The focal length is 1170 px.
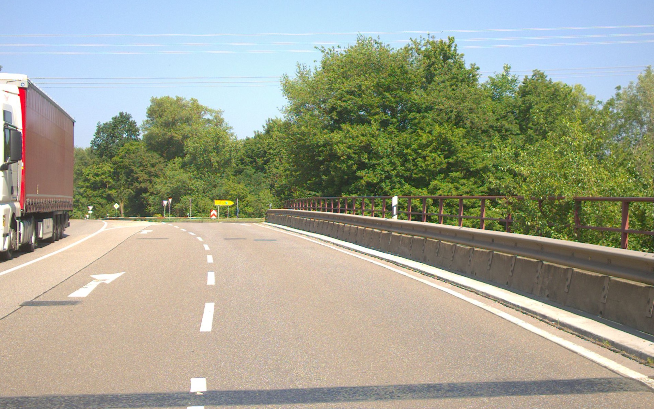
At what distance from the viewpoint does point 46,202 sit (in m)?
27.9

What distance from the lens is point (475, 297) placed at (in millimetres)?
15942

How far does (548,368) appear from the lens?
9.75m

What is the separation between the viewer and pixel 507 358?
10.3 metres

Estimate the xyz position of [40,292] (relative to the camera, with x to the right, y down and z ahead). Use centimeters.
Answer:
(-403, 130, 1654)

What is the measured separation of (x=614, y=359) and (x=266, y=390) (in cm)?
337

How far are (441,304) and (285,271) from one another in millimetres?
6612

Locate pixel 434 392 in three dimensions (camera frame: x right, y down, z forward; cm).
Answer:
(81, 141, 859)

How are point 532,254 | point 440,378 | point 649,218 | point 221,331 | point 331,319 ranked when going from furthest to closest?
point 532,254, point 649,218, point 331,319, point 221,331, point 440,378

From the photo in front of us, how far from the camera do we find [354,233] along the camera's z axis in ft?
114

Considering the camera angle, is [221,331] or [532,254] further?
[532,254]

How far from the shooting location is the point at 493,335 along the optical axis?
11.9 meters

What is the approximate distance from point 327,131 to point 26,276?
150 feet

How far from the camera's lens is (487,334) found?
1188 cm

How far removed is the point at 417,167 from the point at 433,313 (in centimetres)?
4732

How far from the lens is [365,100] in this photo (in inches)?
2497

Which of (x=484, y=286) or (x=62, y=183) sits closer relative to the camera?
(x=484, y=286)

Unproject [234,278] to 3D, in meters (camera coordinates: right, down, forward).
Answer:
(-1.49, 1.30, 19.36)

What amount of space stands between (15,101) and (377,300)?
12.2 meters

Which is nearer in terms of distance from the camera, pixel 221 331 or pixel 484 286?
pixel 221 331

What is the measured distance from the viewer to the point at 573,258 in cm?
1412

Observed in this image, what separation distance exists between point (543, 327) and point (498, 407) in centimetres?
466

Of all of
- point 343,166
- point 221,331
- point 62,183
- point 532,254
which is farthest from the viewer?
point 343,166
